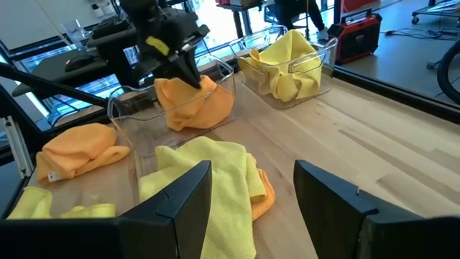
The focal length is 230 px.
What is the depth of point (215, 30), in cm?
326.1
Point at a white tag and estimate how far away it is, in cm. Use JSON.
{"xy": [53, 175], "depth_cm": 46.6}
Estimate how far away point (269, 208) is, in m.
0.320
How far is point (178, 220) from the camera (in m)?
0.060
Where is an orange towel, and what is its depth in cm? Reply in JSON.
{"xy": [261, 206], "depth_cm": 30.5}
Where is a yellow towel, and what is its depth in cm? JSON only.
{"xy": [288, 79], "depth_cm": 48.5}
